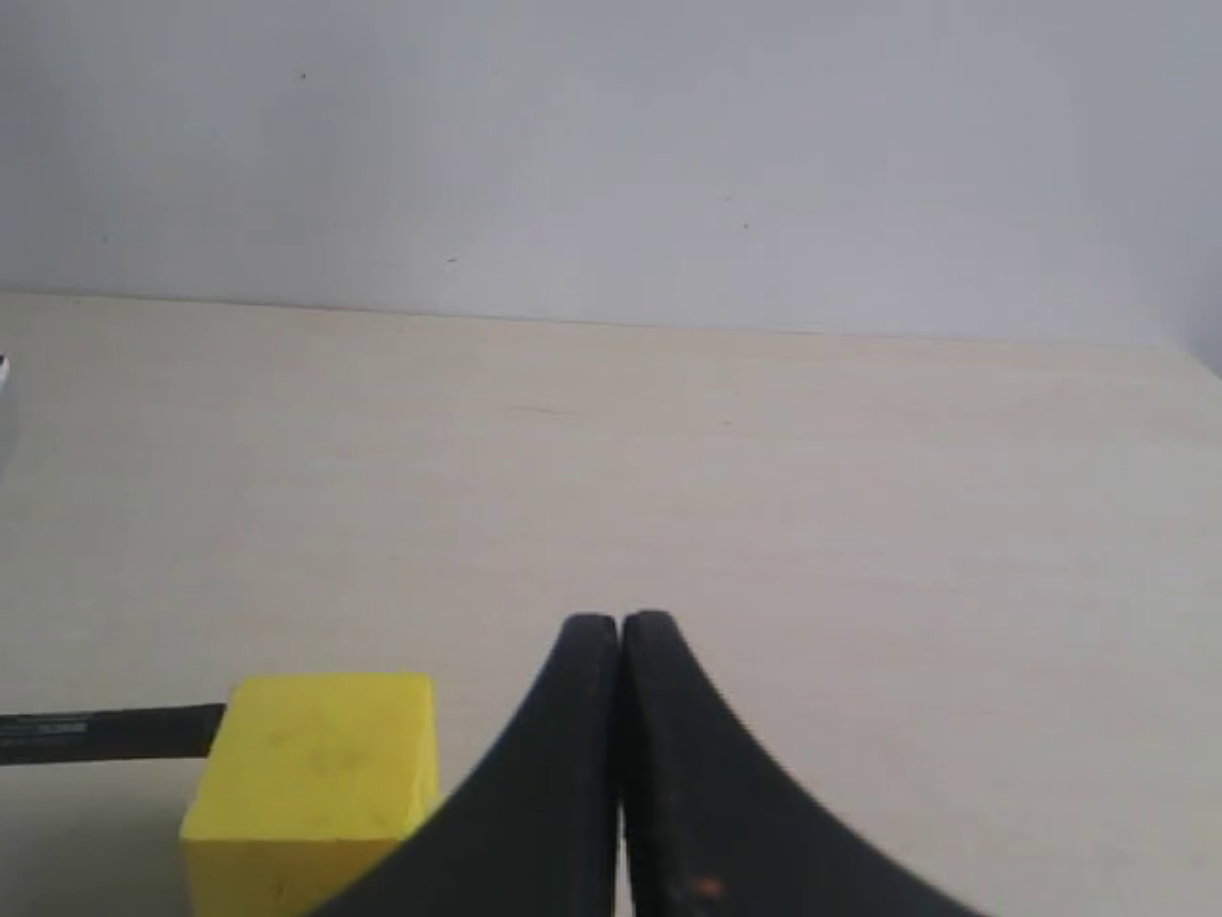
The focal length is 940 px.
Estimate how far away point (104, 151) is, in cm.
63.0
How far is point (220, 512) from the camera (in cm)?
44.9
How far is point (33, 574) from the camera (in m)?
0.406
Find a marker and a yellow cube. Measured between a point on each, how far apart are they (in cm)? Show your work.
Marker: at (105, 730), depth ≈ 25.1 cm
Yellow cube: at (316, 774), depth ≈ 23.2 cm
Offset across the image ≈ 6.1 cm
Depth offset = 25.1 - 23.2 = 1.9 cm
Straight-line distance = sqrt(offset across the image^2 + depth offset^2) = sqrt(6.1^2 + 1.9^2) = 6.4 cm
